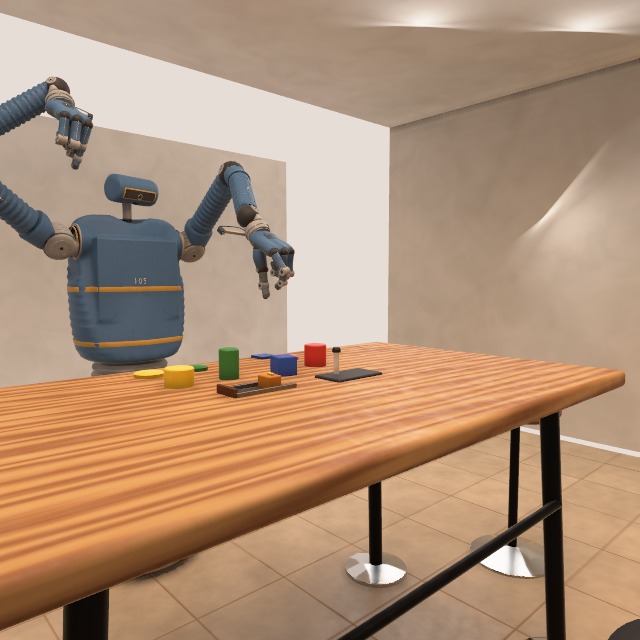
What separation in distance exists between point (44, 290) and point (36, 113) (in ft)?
12.02

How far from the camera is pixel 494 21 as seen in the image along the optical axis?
10.002ft

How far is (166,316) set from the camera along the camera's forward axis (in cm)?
228.2

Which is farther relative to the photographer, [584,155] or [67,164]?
[67,164]

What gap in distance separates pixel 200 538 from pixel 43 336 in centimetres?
507.6

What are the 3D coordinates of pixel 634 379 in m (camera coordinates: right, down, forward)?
(2.222, 0.420, 3.692)

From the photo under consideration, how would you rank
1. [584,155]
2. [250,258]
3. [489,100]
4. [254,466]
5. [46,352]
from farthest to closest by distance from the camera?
[250,258], [46,352], [489,100], [584,155], [254,466]

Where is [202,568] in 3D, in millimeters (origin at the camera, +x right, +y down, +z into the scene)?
(-499, 1055, 2218)

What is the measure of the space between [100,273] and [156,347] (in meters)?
0.38

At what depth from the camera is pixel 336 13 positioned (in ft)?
9.69

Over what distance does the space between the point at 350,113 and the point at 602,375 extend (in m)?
3.88

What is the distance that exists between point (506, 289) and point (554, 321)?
18.73 inches

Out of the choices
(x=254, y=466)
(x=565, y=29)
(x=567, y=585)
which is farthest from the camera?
(x=565, y=29)

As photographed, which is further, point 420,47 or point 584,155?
point 584,155

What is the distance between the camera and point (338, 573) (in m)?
2.18

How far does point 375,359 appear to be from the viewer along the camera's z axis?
1785mm

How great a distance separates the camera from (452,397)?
121.3 cm

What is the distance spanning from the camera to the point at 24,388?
4.328 ft

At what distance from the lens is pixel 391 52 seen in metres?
3.46

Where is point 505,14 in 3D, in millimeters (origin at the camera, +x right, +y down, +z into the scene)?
(1054, -1735, 2968)

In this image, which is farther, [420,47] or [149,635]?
[420,47]

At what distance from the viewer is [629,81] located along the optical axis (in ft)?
11.86

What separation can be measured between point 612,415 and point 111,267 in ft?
11.63
